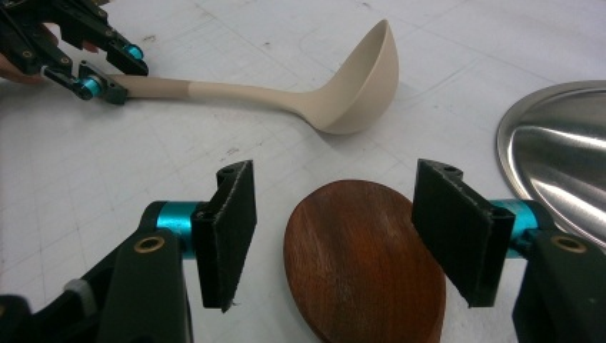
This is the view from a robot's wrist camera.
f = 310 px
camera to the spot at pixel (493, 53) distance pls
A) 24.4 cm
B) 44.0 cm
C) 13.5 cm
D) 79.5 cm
A
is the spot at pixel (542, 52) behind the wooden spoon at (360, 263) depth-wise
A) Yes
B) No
A
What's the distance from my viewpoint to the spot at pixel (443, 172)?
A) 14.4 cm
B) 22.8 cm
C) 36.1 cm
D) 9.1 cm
D
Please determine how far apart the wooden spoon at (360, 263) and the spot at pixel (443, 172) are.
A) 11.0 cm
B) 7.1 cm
B
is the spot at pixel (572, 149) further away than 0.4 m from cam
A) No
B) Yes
A
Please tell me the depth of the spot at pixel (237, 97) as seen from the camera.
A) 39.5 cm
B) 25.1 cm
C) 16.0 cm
B
